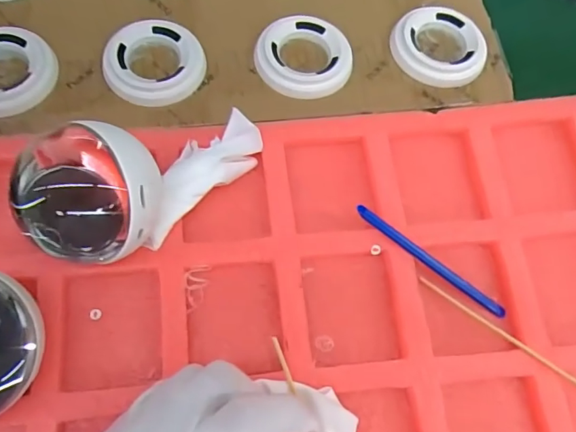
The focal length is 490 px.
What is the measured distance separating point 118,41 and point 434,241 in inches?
10.13

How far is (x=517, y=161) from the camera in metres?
0.329

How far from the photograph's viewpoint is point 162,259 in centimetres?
28.4

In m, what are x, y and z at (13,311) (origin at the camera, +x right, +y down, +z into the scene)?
(-0.130, 0.045, 0.222)

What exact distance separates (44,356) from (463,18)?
37.9cm

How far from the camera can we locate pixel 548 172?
1.078 feet

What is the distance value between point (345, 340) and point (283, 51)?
21.3 cm

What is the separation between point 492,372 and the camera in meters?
0.285

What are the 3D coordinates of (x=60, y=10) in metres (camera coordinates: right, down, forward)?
(-0.172, -0.156, 0.356)

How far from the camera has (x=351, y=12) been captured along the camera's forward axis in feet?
1.307

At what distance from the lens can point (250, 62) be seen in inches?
14.42

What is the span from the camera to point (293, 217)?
304 millimetres

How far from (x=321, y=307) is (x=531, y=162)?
16.8 centimetres

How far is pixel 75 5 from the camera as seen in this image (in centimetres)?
36.2

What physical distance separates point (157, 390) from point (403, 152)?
0.209m

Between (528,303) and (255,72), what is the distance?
23.9 centimetres

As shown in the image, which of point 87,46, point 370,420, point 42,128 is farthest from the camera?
point 87,46

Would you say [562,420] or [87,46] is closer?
[562,420]

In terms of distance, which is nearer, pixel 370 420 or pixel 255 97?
pixel 370 420

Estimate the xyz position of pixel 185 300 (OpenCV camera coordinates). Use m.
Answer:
(-0.060, 0.050, 0.281)

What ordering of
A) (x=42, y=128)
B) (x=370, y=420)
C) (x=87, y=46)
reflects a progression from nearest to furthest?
1. (x=370, y=420)
2. (x=42, y=128)
3. (x=87, y=46)

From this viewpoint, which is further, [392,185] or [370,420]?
[392,185]

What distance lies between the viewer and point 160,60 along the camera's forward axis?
35.6cm
